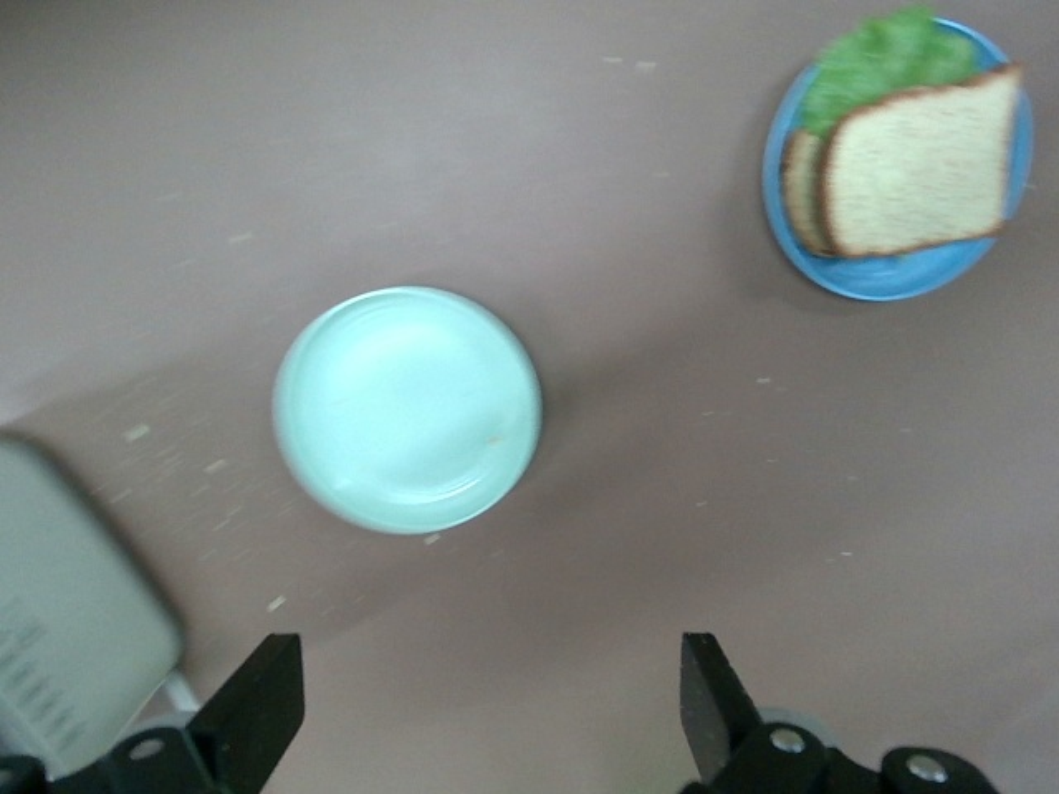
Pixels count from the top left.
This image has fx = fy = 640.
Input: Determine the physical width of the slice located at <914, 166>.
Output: around 131 mm
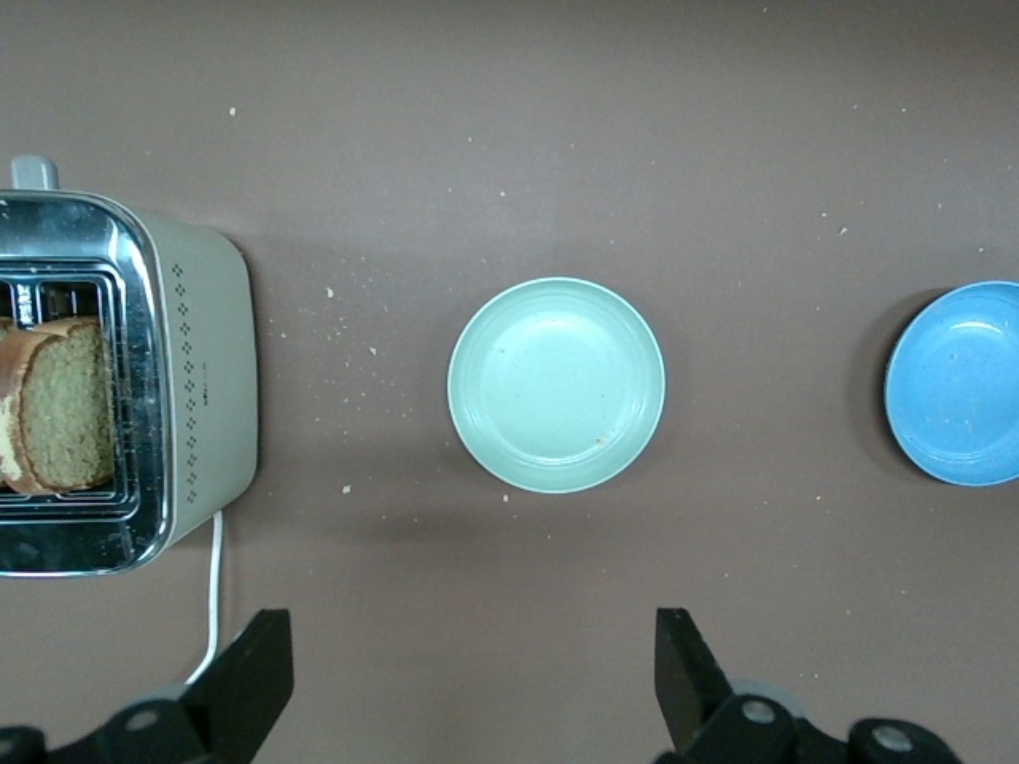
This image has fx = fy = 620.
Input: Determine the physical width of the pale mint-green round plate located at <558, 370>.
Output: around 198 mm
